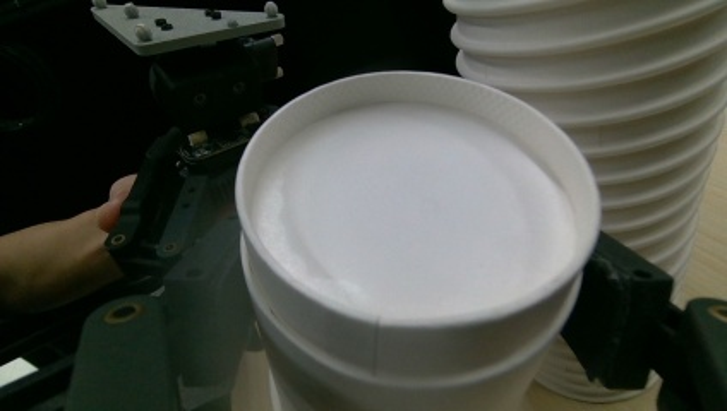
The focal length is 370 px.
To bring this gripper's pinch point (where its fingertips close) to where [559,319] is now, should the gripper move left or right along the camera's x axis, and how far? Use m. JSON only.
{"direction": "right", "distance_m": 0.024}

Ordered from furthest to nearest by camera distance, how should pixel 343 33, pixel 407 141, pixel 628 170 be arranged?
pixel 343 33 > pixel 628 170 > pixel 407 141

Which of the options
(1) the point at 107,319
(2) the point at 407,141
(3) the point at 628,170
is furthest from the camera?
(3) the point at 628,170

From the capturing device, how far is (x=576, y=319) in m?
0.081

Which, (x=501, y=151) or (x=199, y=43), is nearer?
(x=501, y=151)

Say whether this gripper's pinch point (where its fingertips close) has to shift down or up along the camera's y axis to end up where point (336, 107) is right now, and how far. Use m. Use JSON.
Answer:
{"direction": "up", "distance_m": 0.029}

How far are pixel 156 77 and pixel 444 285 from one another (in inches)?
6.23

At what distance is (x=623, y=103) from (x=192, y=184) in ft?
0.533

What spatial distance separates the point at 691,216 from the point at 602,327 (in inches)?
4.32

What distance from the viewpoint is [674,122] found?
0.112 m

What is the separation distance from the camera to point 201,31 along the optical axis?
0.486 ft

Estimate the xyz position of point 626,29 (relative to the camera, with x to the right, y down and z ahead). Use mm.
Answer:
(69, -46, 97)

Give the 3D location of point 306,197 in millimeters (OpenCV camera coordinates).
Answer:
(-11, -1, 72)

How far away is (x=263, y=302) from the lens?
0.065 meters

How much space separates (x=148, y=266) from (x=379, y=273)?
0.110m

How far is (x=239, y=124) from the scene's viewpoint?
0.188 m

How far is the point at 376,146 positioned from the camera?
0.081m

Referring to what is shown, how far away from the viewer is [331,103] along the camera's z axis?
0.086 metres

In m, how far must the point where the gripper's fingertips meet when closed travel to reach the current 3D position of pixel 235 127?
0.114

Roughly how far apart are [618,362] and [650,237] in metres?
0.090

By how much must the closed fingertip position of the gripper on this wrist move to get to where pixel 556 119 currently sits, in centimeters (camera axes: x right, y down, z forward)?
(5.3, -3.4, 0.5)

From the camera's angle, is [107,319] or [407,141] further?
[407,141]

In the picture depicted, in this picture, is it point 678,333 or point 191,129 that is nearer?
point 678,333

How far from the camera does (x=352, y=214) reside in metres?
0.070

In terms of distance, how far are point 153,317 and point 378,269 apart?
3.8 cm

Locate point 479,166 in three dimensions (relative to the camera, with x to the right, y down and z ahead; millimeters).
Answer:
(24, -8, 78)

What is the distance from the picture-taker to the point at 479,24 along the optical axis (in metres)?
0.126
